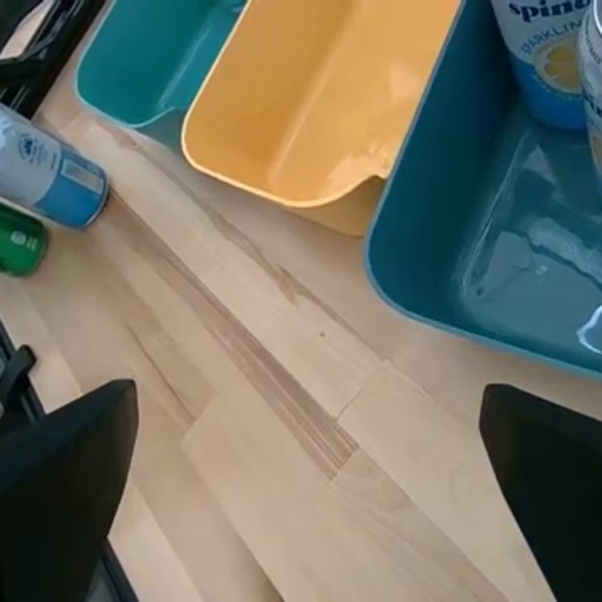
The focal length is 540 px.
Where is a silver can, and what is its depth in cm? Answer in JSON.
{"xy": [10, 159], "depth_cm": 42.6}
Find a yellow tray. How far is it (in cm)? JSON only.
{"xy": [300, 116], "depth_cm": 38.7}
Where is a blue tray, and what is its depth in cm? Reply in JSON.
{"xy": [504, 261], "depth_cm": 28.1}
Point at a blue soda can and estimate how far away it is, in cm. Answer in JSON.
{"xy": [552, 94], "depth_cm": 25.2}
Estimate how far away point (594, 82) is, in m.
0.179
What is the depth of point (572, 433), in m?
0.080
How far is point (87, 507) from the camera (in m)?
0.083
